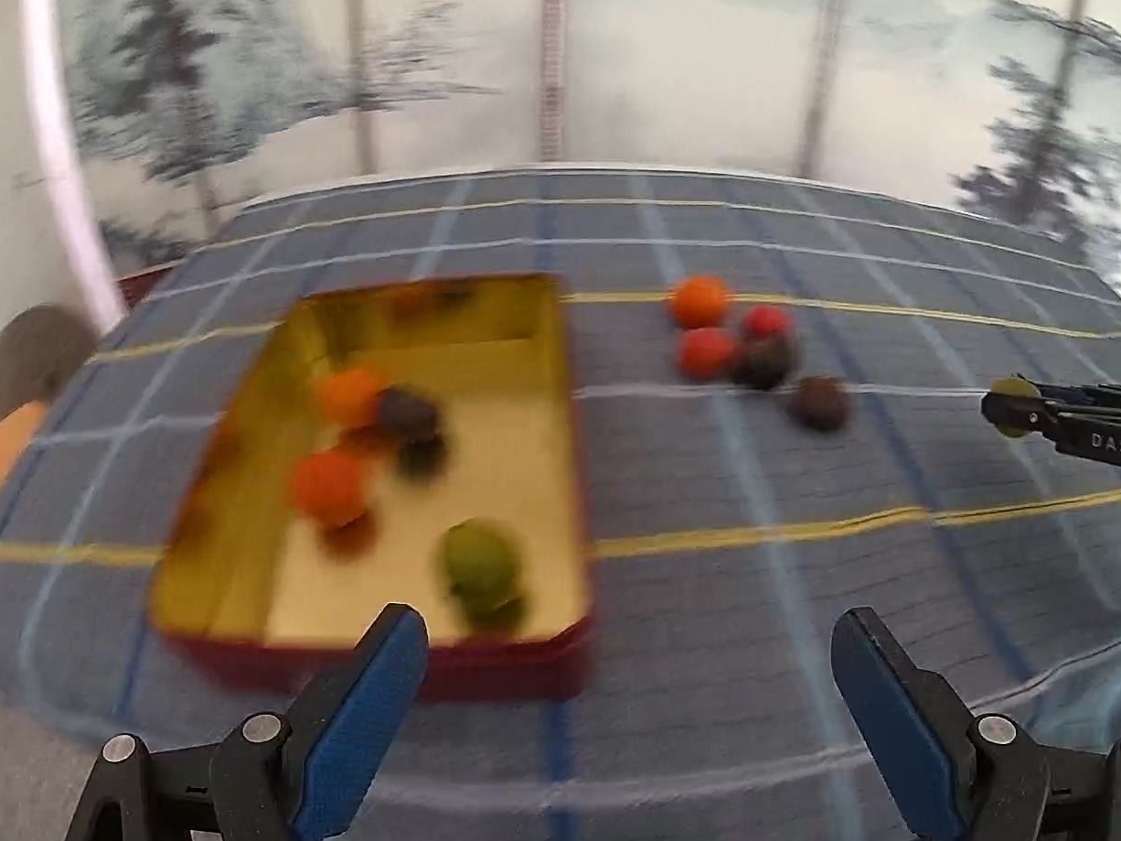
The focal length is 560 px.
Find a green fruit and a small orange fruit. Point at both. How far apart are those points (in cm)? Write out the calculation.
Green fruit: pixel (479, 555), depth ≈ 20.4 cm
Small orange fruit: pixel (698, 304), depth ≈ 36.5 cm
Gap across the image ≈ 17.3 cm
Depth gap = 36.5 - 20.4 = 16.1 cm
Total distance = √(gap across the image² + depth gap²) = √(17.3² + 16.1²) = 23.6 cm
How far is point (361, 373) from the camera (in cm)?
28.1
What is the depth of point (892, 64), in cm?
77.9
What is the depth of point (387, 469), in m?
0.273
